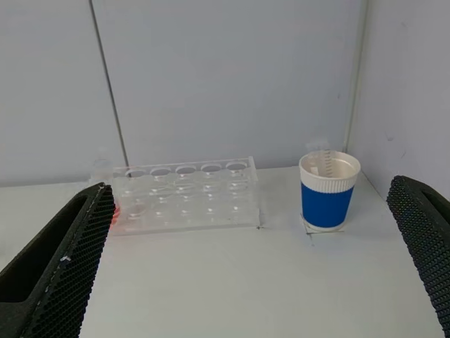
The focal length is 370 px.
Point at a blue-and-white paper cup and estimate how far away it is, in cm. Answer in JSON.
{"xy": [328, 189], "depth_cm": 44.8}
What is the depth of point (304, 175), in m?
0.463
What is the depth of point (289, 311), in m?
0.390
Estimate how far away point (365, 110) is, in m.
0.589
